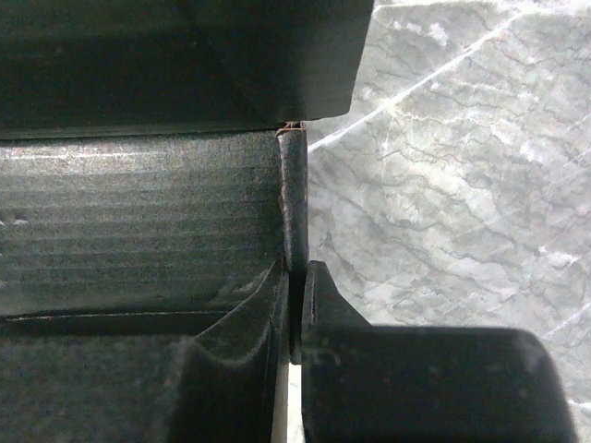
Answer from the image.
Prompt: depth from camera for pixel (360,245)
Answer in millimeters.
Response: around 170 millimeters

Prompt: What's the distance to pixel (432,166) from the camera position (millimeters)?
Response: around 160 millimeters

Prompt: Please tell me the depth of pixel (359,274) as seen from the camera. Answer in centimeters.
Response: around 17.4 centimeters

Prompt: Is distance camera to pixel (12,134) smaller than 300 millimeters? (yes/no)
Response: yes

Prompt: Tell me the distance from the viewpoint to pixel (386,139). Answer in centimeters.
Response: around 15.9 centimeters

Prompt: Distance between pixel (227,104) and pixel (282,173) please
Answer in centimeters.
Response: around 2.7 centimeters

